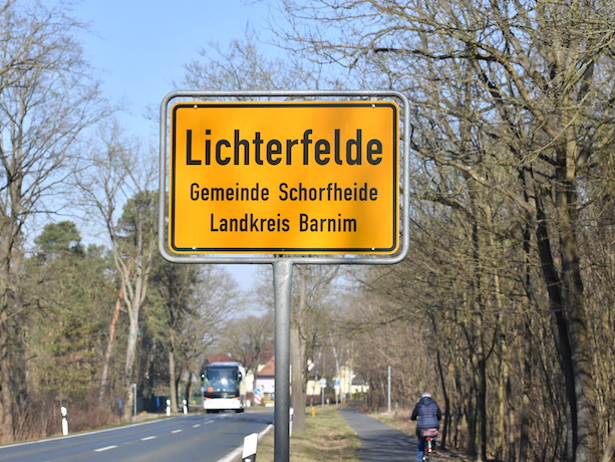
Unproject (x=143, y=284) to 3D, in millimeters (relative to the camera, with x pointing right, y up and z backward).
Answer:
(-9294, -3052, -54024)

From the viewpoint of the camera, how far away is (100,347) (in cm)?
7245

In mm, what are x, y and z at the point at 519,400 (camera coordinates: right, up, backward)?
(4985, -3985, -22752)

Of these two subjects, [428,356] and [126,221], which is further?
[126,221]

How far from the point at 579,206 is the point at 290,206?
10.9 meters

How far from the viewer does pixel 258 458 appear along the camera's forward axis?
20966 millimetres

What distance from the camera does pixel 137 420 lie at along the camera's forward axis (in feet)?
176

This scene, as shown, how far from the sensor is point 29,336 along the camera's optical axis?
34.4m

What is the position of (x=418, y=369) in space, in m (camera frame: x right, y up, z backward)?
(5.37, -6.66, -46.38)

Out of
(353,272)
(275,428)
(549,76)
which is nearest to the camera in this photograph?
(275,428)

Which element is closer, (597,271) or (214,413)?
(597,271)

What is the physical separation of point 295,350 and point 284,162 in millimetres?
32489

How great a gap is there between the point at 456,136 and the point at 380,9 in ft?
12.3

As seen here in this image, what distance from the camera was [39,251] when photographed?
3409 cm

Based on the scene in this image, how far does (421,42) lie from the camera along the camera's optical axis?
49.7 ft

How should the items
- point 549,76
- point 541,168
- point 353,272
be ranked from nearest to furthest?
1. point 549,76
2. point 541,168
3. point 353,272

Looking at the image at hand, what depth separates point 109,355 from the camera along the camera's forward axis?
57.1 metres

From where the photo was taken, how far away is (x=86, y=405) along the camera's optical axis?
1677 inches

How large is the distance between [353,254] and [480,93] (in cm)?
1092

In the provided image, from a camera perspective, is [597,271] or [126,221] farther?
[126,221]

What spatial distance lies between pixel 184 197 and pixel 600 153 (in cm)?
1015

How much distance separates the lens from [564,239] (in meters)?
15.5

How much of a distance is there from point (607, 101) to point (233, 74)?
12.2m
